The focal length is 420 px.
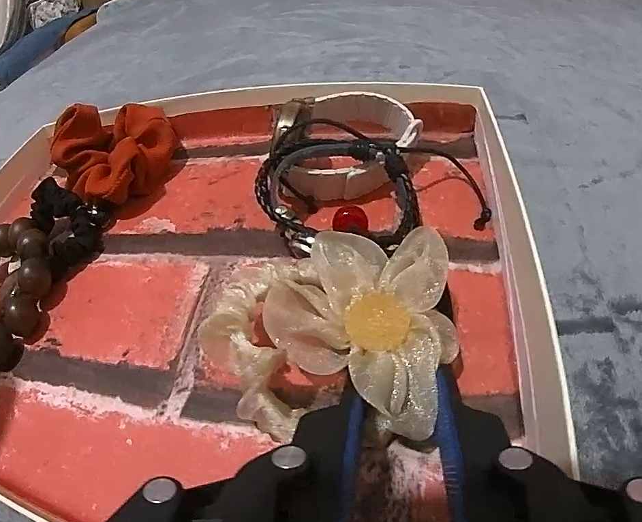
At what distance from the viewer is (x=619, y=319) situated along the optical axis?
137 mm

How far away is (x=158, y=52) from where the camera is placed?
0.47 m

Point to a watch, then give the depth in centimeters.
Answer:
(352,114), 22.0 centimeters

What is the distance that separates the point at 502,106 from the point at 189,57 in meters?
0.34

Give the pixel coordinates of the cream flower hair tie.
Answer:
(373, 319)

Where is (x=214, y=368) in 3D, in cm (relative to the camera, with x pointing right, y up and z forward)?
(-4.0, -3.9, 14.9)

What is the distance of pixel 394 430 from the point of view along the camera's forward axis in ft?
0.38

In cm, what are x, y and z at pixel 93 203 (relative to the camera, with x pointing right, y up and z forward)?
(-12.8, 3.2, 20.9)

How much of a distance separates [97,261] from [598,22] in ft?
2.09

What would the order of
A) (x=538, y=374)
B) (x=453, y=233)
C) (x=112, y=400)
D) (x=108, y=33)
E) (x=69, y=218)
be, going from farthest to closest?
1. (x=108, y=33)
2. (x=69, y=218)
3. (x=453, y=233)
4. (x=112, y=400)
5. (x=538, y=374)

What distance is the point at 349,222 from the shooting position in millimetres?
170

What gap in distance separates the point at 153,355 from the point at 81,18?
2029 mm

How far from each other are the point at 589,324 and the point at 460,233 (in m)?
0.07

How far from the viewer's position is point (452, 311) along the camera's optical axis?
149 millimetres

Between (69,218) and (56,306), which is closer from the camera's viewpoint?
(56,306)

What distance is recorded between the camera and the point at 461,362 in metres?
0.14

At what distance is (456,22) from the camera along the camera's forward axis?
0.41 metres

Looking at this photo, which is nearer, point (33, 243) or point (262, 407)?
point (262, 407)

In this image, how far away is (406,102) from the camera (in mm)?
227
